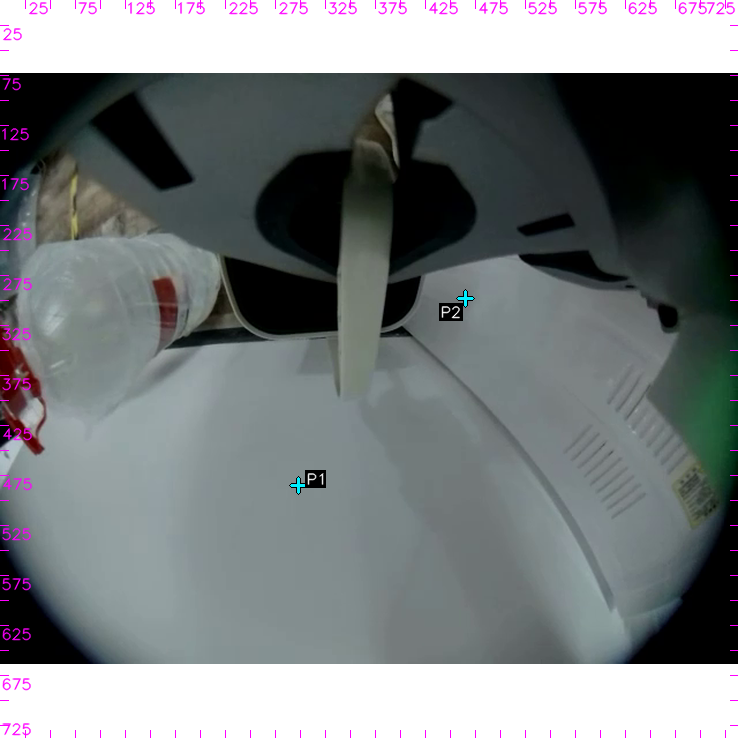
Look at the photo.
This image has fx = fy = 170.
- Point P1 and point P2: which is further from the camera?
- Point P2
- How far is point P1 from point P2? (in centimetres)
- 40.6 centimetres
